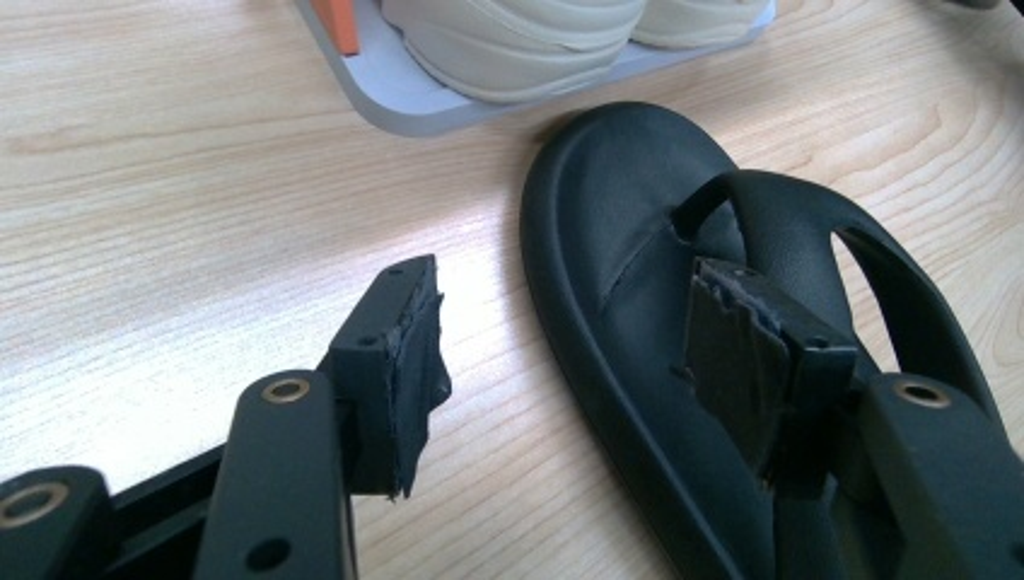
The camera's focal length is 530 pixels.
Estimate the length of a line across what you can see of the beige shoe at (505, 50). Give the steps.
Actual size ≈ 7.5 cm
Edges: (409, 50), (619, 50)
Apparent size = 619 - 409 = 210 px
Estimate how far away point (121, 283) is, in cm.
14.5
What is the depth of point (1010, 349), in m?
0.260
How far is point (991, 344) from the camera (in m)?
0.256
